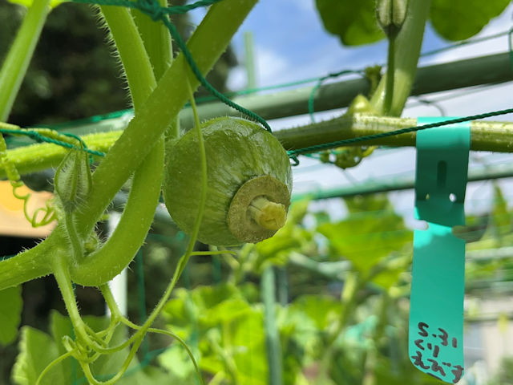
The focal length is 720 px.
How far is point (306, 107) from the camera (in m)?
0.412
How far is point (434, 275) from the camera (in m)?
0.291
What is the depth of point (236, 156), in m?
0.260
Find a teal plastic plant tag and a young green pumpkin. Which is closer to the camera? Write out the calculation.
Teal plastic plant tag: pixel (440, 253), depth ≈ 29.3 cm
Young green pumpkin: pixel (229, 183), depth ≈ 25.8 cm
Comparison: 25.8 < 29.3
Closer: young green pumpkin
